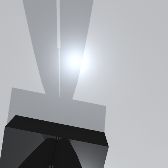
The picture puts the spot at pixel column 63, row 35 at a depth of 12.6 cm.
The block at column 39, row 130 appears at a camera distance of 11.9 cm.
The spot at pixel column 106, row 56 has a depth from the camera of 12.9 cm.
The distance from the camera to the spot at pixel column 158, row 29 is 12.7 cm.
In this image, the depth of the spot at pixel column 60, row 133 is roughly 12.1 cm.
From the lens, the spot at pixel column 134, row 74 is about 13.2 cm away.
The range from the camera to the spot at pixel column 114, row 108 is 13.6 cm.
